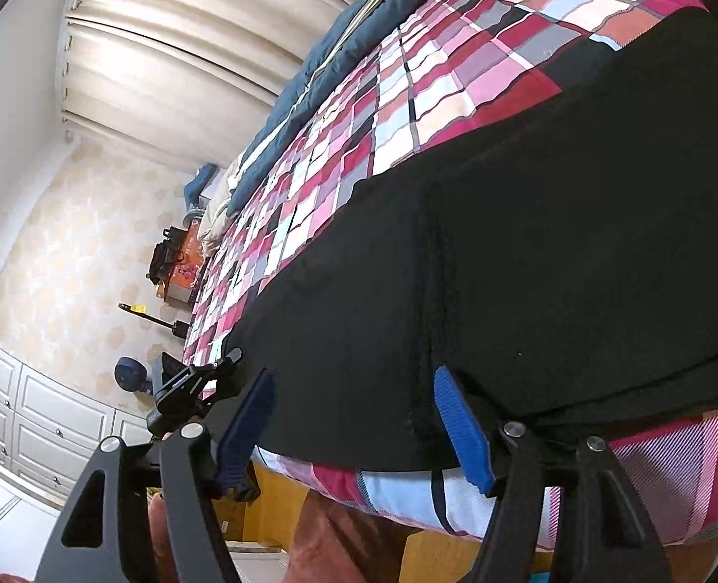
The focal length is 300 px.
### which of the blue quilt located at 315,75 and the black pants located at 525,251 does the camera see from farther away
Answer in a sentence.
The blue quilt is the farther one.

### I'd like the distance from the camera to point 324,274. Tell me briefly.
About 26.3 centimeters from the camera.

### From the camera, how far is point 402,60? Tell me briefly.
Somewhere near 43.5 centimeters.

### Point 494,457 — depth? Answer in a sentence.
It's about 6.5 centimeters away.

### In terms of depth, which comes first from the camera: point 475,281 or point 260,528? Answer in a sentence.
It looks like point 475,281 is nearer.

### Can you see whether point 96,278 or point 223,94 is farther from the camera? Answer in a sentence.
Point 96,278 is deeper.

